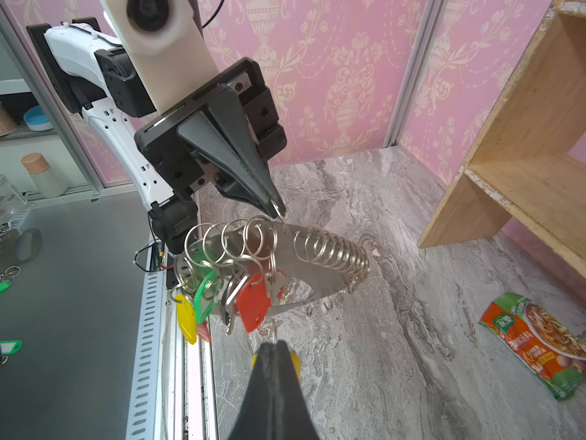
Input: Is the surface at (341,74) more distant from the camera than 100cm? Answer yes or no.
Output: no
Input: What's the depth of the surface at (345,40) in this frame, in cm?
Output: around 69.6cm
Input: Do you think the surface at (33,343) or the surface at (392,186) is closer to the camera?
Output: the surface at (33,343)
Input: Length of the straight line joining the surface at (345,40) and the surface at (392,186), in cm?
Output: around 41.0cm
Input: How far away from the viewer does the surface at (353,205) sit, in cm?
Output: around 70.3cm
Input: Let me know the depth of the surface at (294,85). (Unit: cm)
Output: around 73.1cm
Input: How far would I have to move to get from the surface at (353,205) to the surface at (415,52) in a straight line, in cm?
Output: around 48.7cm
